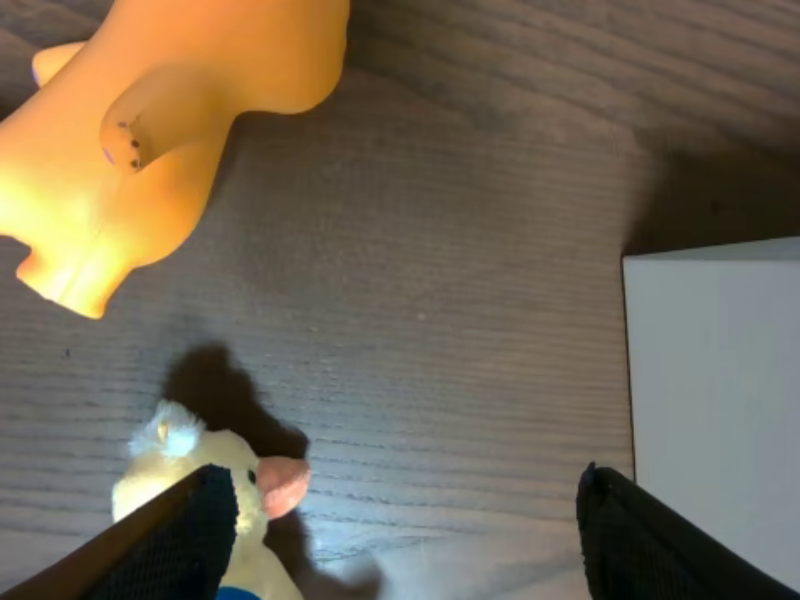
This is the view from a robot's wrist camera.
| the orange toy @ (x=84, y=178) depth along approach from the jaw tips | 7.5cm |
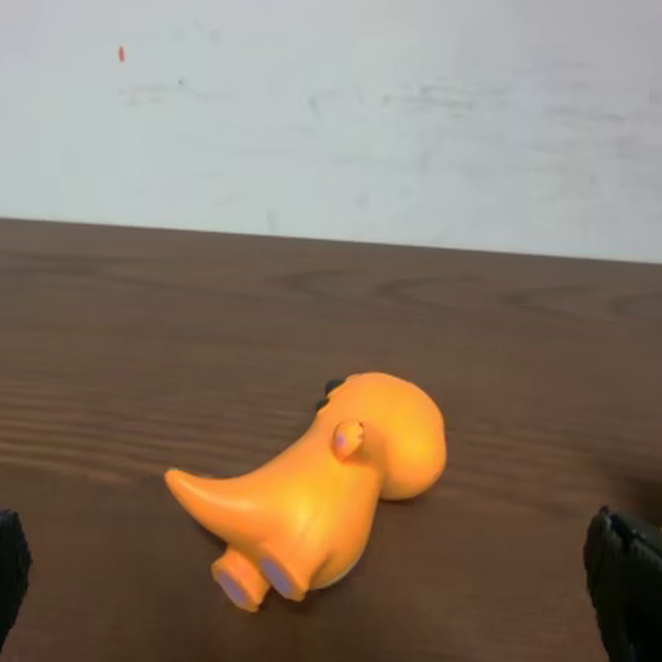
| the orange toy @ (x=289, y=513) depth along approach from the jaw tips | 11.0cm |
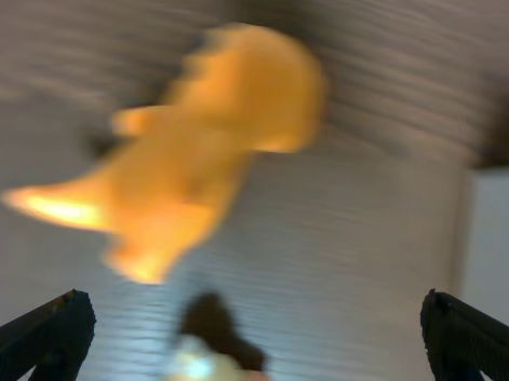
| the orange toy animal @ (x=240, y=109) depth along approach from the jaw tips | 8.6cm |
